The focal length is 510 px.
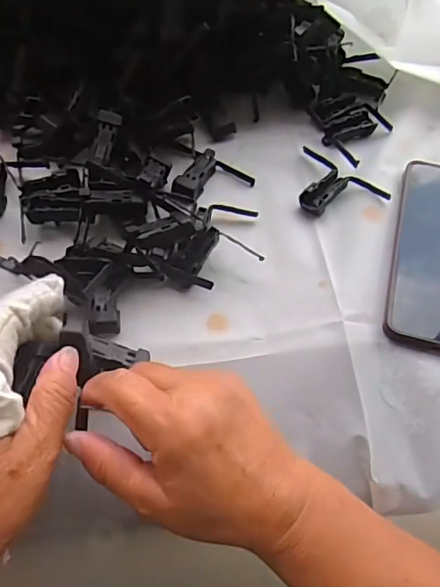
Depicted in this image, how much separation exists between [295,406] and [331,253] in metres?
0.123

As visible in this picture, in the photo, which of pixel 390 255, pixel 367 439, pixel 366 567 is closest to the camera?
pixel 366 567

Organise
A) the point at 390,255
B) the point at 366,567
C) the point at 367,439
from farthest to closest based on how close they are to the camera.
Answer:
the point at 390,255
the point at 367,439
the point at 366,567

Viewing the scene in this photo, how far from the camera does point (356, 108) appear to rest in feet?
1.473

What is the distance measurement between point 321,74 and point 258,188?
0.396 ft

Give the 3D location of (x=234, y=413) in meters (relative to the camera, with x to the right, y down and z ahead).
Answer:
(0.007, 0.059, 0.247)

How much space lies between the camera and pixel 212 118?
435 mm

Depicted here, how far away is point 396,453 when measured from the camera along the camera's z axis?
310 mm

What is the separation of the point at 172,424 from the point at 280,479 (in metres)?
0.065

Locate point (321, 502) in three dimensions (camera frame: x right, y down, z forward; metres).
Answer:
(0.051, 0.106, 0.252)

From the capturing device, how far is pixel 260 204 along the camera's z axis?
1.348 feet

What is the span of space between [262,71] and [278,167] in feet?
0.263

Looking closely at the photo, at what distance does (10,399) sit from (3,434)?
18 millimetres

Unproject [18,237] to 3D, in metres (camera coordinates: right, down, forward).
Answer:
(-0.151, -0.042, 0.384)

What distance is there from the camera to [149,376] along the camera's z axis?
0.839ft

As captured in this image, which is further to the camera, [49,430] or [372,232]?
[372,232]

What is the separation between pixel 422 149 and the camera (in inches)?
17.14

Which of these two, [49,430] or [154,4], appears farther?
[154,4]

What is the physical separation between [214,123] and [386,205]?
16.0 cm

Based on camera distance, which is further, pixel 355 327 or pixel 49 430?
pixel 355 327

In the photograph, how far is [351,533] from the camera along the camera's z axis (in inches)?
9.75

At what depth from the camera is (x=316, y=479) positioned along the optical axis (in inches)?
10.31

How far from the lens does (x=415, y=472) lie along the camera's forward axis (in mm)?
305
